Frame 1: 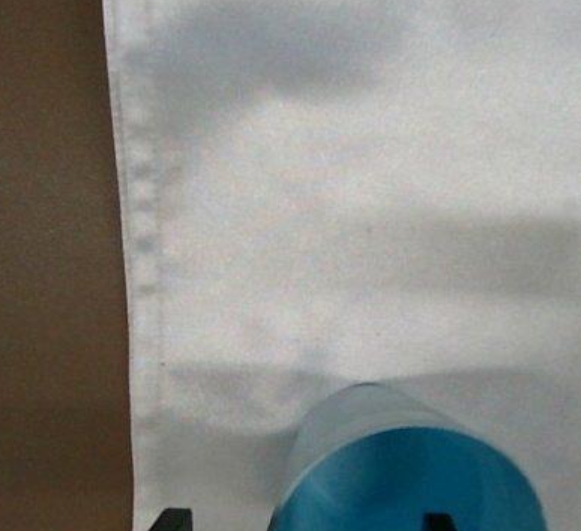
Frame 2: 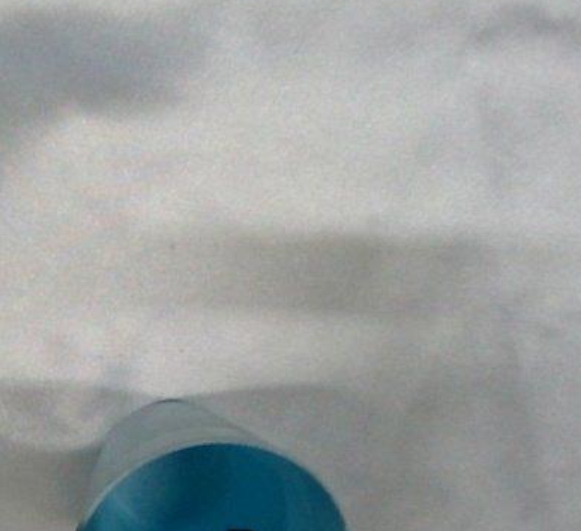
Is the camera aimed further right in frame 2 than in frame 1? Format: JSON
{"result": "yes"}
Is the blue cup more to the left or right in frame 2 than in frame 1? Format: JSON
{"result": "left"}
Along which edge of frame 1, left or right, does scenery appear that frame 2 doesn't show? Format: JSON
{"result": "left"}
